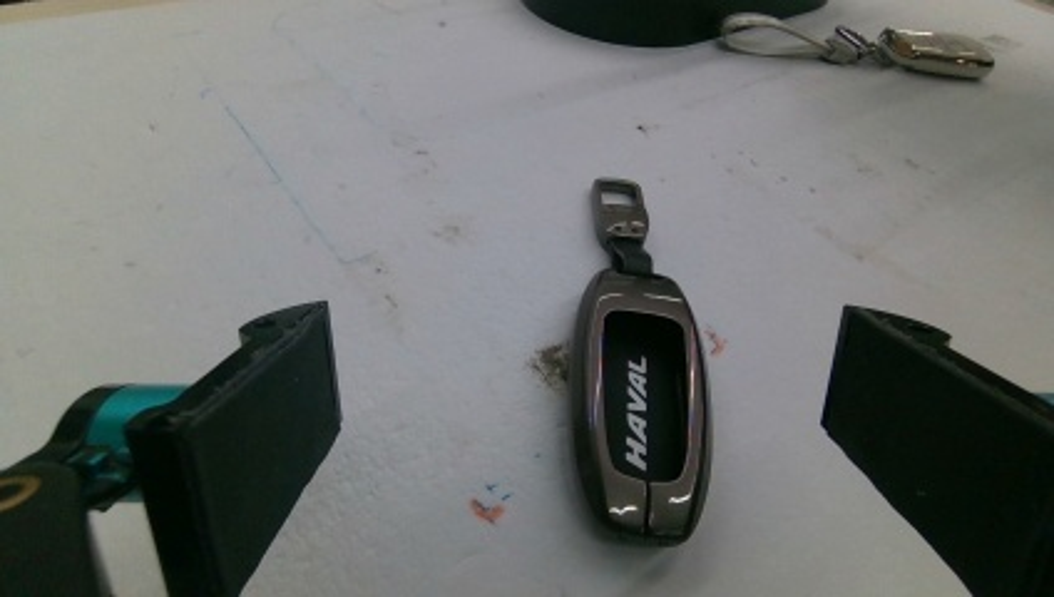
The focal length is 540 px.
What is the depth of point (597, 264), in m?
0.21
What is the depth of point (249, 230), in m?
0.21
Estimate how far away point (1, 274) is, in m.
0.18
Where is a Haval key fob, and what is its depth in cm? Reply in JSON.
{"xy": [637, 366], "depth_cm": 16.9}
